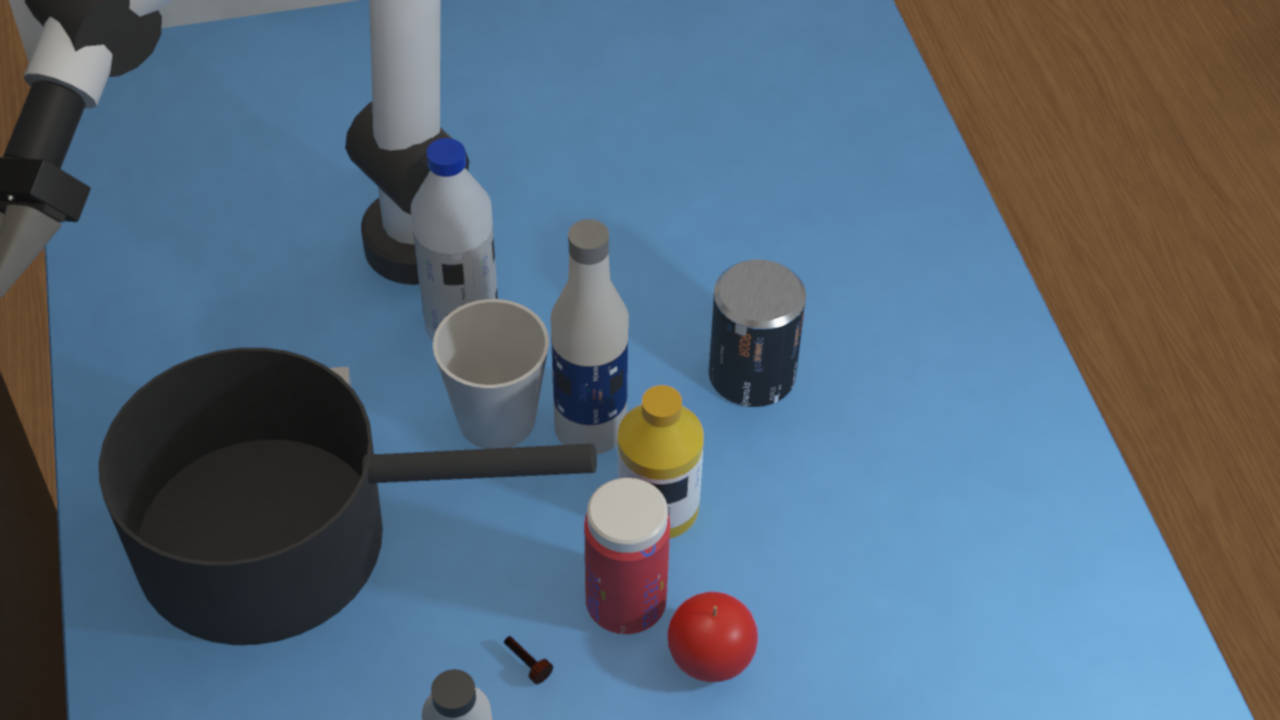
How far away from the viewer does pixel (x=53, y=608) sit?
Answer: 2.25 m
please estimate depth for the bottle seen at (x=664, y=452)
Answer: 1.38 m
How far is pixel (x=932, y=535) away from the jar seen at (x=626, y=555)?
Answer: 0.28 m
